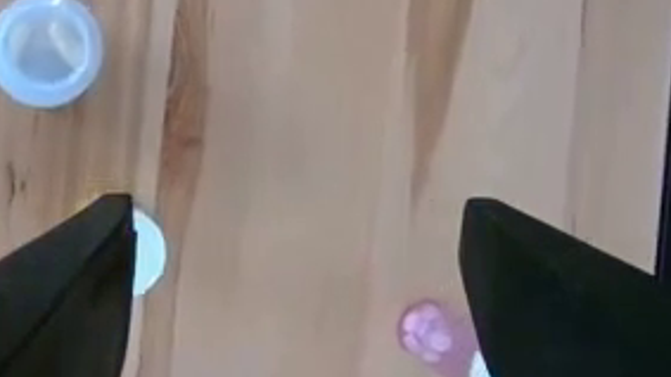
Which is closest to the camera between the spot at pixel [615, 302] and the spot at pixel [570, 103]?
Answer: The spot at pixel [615, 302].
Which is closest to the camera between the spot at pixel [10, 179] and the spot at pixel [579, 349]?
Answer: The spot at pixel [579, 349].
Which is closest to the camera between the spot at pixel [579, 160] and the spot at pixel [219, 245]?
Answer: The spot at pixel [219, 245].
Give me the range from the camera to the spot at pixel [477, 145].
Answer: 32.2 centimeters.
how far apart the spot at pixel [570, 103] and the spot at pixel [477, 145]
Answer: 4.8 centimeters.
Between the spot at pixel [615, 302] and the spot at pixel [219, 245], what's the distance?
Answer: 21.7 centimeters.
How far is the spot at pixel [579, 349] located from the spot at pixel [579, 160]?
Answer: 27.2 centimeters.
